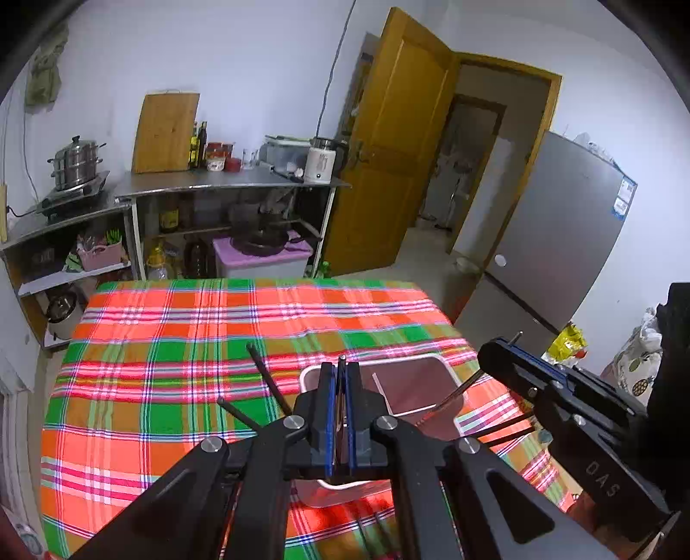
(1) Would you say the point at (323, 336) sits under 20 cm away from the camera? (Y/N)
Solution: N.
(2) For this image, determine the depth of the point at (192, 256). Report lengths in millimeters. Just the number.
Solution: 1380
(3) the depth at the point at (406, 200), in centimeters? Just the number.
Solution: 189.3
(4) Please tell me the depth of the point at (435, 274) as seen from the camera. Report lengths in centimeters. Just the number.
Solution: 245.5
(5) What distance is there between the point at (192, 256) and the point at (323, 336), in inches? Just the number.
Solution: 52.2
